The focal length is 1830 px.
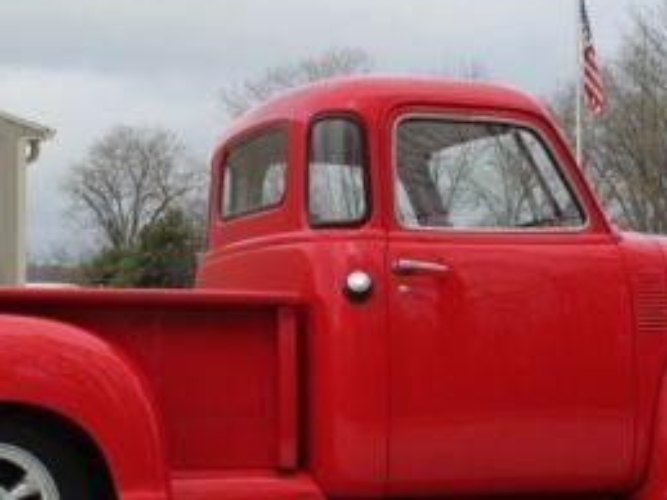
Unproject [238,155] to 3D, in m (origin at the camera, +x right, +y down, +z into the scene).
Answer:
(-0.48, -0.47, 9.20)

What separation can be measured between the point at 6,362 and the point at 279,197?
6.32 feet

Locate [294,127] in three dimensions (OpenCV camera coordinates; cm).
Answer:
(-18, -57, 845)

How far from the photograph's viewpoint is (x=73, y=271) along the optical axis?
75686 millimetres

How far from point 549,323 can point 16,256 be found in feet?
87.6

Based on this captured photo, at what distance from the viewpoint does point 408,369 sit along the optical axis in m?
7.84

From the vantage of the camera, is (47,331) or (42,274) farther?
(42,274)

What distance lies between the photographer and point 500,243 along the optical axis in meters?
8.15

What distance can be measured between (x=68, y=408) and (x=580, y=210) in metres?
2.65

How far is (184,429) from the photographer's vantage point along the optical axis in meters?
7.68

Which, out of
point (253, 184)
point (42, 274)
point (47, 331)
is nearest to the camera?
point (47, 331)

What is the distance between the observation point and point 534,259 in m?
8.16

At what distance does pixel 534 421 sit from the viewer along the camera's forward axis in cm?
804

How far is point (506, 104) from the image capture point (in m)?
8.44

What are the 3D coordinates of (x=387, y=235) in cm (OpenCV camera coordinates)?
(23, -6, 796)

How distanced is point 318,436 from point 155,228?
4913 centimetres

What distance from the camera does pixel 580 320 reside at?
8.18 meters

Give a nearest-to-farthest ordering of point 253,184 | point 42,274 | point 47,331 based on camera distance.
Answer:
point 47,331, point 253,184, point 42,274

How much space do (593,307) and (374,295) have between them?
3.47 ft

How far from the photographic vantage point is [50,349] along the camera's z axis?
23.3 feet

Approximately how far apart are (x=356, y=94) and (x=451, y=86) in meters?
0.48

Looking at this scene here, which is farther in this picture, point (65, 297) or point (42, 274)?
point (42, 274)
